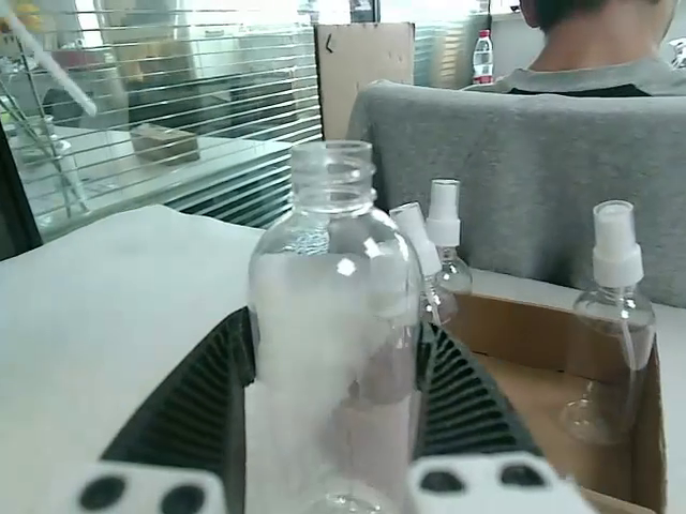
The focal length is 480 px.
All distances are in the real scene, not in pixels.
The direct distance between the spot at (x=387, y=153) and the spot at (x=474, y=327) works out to 23.5 cm.
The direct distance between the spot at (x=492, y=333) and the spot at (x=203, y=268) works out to 32.9 cm.
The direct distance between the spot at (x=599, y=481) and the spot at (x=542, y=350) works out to 9.5 cm.
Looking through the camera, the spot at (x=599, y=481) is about 28.2 cm away.
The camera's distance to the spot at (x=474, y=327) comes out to 36.5 cm.
